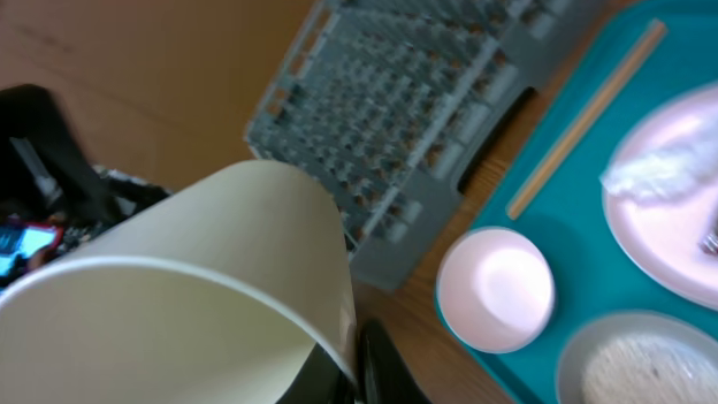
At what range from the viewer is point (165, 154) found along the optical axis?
835 millimetres

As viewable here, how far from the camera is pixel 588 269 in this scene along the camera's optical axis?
1.174ft

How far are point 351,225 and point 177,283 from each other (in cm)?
48.8

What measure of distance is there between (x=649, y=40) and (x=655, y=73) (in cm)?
3.6

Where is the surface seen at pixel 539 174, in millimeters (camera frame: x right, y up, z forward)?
(200, 31, 416)

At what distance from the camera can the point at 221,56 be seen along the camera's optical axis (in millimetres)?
798

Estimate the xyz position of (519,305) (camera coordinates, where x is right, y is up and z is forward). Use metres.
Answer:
(0.160, -0.104, 0.374)

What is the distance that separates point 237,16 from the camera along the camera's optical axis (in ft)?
2.552

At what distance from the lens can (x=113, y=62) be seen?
0.713 m

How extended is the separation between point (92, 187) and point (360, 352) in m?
0.147

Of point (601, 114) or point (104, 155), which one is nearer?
point (601, 114)

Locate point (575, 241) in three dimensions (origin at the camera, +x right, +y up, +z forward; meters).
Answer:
(0.217, -0.039, 0.374)

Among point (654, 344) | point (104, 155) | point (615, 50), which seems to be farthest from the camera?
point (104, 155)

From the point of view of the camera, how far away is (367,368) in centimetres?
6.8

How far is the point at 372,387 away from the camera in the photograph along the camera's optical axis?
61 mm

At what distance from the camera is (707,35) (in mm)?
349

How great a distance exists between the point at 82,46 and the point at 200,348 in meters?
0.808

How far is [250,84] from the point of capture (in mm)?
853

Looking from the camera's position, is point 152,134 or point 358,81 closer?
point 358,81

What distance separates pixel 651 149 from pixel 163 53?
81.8cm

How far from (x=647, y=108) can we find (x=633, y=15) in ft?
0.346

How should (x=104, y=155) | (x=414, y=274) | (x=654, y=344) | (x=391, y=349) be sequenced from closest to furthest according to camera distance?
(x=391, y=349)
(x=654, y=344)
(x=414, y=274)
(x=104, y=155)

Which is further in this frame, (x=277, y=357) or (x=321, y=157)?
(x=321, y=157)
